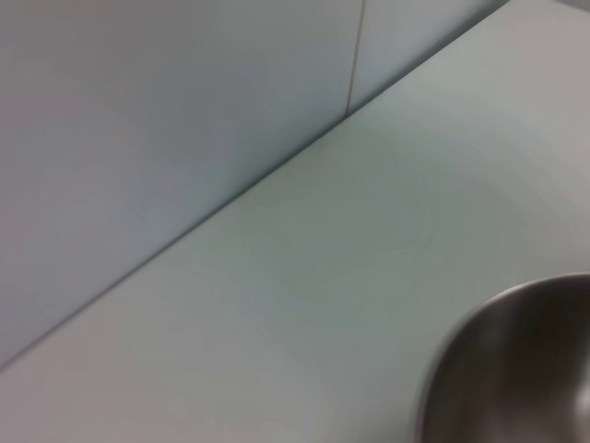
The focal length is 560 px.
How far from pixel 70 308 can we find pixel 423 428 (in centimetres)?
23.0

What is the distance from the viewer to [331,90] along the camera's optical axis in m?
0.472

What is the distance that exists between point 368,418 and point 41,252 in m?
0.202

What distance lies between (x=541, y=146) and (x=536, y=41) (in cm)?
19.2

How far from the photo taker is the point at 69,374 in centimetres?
33.1

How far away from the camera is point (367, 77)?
0.513 metres

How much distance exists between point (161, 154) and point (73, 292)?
0.099m

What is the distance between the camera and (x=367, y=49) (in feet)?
1.589

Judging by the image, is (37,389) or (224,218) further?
(224,218)

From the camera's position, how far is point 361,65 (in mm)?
492

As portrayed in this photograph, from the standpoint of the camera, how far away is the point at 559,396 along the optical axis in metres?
0.302

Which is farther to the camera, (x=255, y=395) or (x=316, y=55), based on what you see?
(x=316, y=55)

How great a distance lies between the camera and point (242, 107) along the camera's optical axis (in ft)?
1.261

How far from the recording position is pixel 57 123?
273 millimetres

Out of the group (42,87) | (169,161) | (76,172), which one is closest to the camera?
(42,87)

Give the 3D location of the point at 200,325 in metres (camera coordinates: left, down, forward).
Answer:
(0.056, 0.064, 0.356)

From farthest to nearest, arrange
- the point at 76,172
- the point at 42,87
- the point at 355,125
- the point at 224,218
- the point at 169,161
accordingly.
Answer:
the point at 355,125 → the point at 224,218 → the point at 169,161 → the point at 76,172 → the point at 42,87

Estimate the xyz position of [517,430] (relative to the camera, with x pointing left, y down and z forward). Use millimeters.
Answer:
(-121, 109, 300)

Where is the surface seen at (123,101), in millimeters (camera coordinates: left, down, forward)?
(87, -65, 298)

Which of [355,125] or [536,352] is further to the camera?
[355,125]

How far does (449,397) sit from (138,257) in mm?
218

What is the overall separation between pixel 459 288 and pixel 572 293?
0.109 metres

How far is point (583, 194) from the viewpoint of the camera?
1.480 ft
